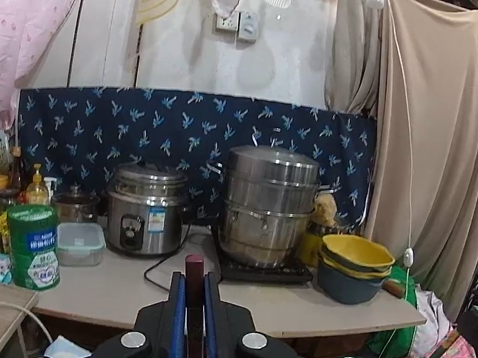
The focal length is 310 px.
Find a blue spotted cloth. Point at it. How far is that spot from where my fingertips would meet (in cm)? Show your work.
Where the fingertips would meet: at (193, 279), depth ≈ 13.1 cm
Blue spotted cloth: at (80, 133), depth ≈ 109.7 cm
Forward = object depth − fingertip depth = 109.7 − 13.1 = 96.6 cm
Right of the fingertips ≈ -43.0 cm
Down from the fingertips ≈ -28.7 cm
Distance = √(forward² + right² + down²) = √(96.6² + (-43.0)² + (-28.7)²) = 109.6 cm
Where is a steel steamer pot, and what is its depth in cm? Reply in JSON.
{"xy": [269, 185], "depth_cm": 77.7}
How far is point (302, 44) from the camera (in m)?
1.141
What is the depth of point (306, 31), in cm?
112.6
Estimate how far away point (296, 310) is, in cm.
72.7
